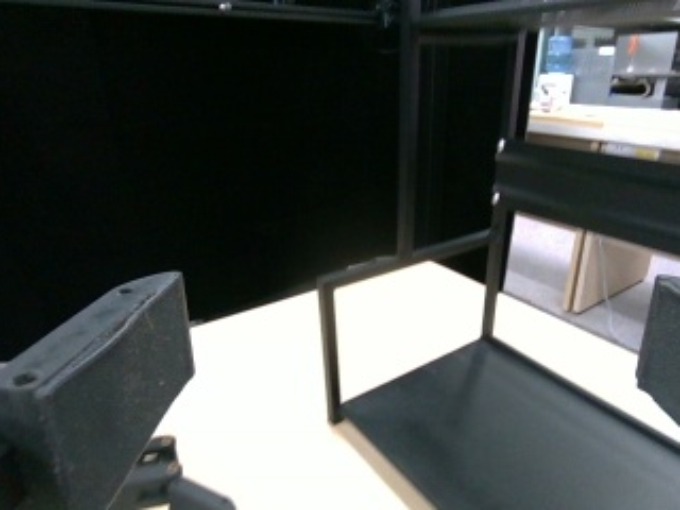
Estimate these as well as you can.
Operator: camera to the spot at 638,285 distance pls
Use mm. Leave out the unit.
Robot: 1994
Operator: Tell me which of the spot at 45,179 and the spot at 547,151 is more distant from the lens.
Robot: spot at 45,179
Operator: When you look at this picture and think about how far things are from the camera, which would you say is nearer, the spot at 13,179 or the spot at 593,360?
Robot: spot at 593,360
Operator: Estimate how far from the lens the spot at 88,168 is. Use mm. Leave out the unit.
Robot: 1084
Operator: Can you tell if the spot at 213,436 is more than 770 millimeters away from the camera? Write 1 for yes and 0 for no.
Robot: 0
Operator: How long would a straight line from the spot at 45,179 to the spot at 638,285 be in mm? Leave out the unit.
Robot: 2229
